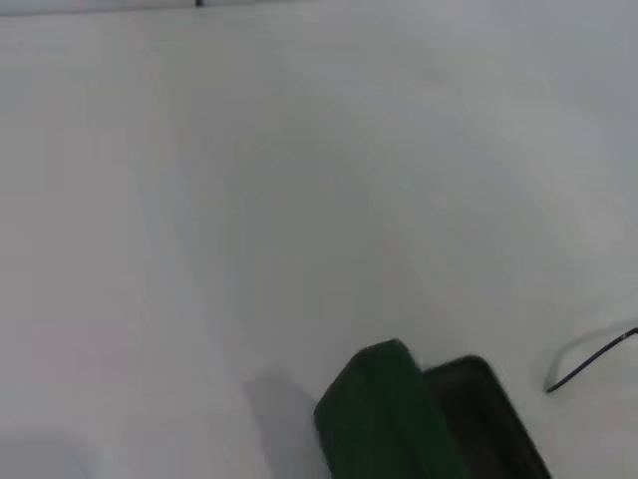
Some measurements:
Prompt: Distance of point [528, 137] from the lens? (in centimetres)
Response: Approximately 40.8cm.

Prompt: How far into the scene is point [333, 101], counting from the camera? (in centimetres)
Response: It's about 38.2cm away.

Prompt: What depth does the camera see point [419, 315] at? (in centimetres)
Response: Around 31.1cm.

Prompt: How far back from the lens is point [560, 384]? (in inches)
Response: Depth: 12.0in.

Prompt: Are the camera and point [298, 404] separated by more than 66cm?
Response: No

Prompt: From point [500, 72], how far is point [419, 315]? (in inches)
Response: The distance is about 8.7in.

